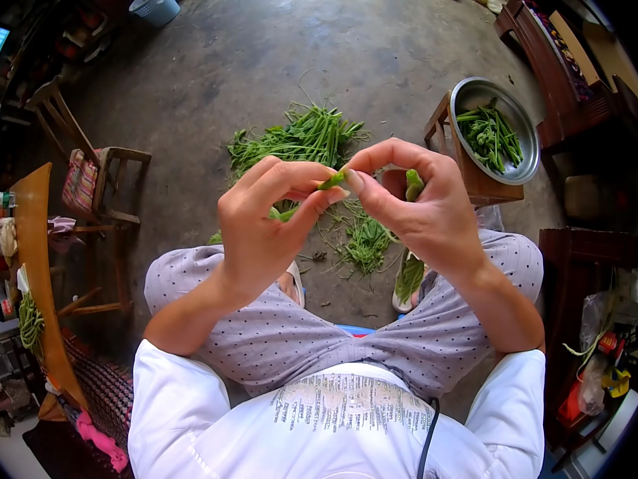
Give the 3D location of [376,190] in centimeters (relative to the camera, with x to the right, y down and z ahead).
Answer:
(3.8, -3.2, 15.7)

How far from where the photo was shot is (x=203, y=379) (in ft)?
0.778

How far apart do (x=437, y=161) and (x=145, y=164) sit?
1.155 meters

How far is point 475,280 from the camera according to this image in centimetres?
15.5

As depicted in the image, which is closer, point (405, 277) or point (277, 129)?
point (405, 277)

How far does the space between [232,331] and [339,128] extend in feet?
2.163

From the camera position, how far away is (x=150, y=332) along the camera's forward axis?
0.823 ft

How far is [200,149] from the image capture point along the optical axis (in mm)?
841

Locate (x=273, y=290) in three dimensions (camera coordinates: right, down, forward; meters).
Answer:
(-0.088, 0.099, 0.466)

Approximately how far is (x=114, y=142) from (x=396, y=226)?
1.448 m

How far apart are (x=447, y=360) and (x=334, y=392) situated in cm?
20.3

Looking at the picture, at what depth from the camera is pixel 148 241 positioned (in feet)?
2.957

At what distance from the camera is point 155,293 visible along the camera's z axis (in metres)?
0.301

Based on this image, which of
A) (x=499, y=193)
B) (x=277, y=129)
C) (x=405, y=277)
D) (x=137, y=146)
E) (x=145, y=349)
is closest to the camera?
(x=405, y=277)

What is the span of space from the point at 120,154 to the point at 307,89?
2.510 ft

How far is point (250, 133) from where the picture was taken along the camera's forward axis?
0.816 meters

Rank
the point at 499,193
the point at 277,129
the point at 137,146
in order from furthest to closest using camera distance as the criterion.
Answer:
the point at 137,146
the point at 277,129
the point at 499,193

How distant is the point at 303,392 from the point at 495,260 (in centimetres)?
32.1

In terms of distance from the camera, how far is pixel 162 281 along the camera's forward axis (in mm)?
304

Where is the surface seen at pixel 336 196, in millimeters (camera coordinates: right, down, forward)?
(14, -34, 193)

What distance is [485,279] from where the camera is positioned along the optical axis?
6.09 inches

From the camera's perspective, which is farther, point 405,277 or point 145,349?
point 145,349

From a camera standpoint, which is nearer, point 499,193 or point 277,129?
point 499,193
